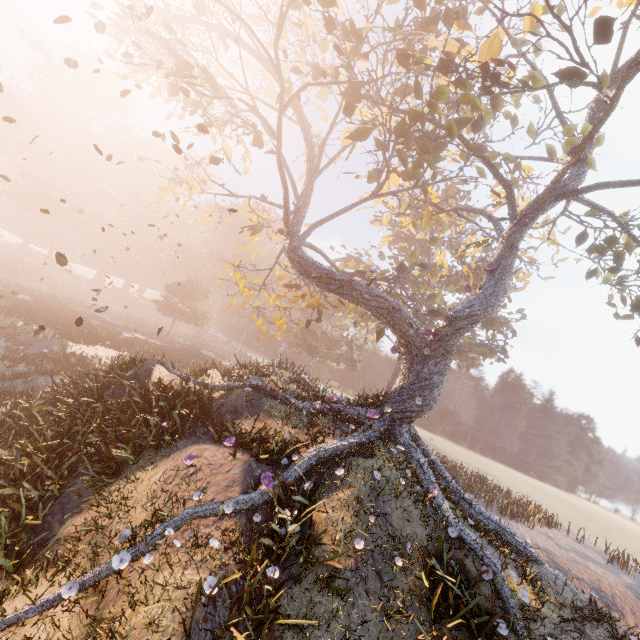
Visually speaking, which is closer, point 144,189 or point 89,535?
point 89,535

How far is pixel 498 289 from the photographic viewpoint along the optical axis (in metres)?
12.6

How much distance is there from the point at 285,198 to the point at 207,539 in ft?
40.8

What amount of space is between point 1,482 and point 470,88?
15840 millimetres

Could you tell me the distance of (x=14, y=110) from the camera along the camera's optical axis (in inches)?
2008

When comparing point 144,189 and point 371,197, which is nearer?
point 371,197

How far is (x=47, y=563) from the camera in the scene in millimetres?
6262

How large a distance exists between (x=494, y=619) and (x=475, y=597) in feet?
1.73

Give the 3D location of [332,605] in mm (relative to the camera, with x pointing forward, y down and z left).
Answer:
(6141, 5479, -240)

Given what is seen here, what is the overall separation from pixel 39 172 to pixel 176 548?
69341mm

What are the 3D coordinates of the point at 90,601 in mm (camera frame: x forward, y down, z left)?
(5402, 4752, 3874)

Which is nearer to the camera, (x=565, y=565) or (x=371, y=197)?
(x=371, y=197)

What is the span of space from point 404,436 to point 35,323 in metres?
27.9

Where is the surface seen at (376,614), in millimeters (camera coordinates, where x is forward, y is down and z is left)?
(6230, 5734, -1100)

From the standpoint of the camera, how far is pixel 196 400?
34.9 ft

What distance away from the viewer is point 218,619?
5371 millimetres

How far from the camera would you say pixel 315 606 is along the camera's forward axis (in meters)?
6.18

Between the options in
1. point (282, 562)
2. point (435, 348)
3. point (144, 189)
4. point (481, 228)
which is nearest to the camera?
point (282, 562)

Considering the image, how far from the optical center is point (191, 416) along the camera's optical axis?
1032 centimetres

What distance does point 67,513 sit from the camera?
25.9 ft

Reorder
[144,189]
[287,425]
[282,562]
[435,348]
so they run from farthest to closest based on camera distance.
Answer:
[144,189] → [435,348] → [287,425] → [282,562]

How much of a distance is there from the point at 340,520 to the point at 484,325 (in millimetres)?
28665

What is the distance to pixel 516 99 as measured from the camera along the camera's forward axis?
41.1 feet
